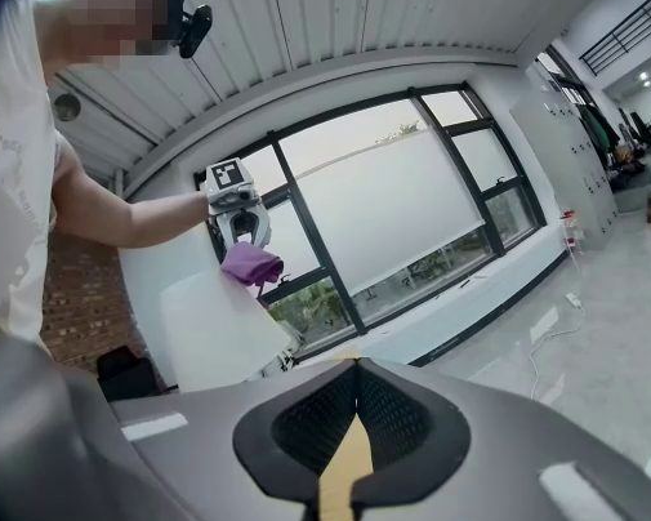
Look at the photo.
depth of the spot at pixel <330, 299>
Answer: 70.5 in.
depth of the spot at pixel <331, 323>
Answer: 70.4 in.
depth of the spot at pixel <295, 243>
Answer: 71.0 in.
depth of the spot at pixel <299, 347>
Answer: 70.6 in.
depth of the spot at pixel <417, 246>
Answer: 67.8 in.
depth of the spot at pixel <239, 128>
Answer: 63.1 in.
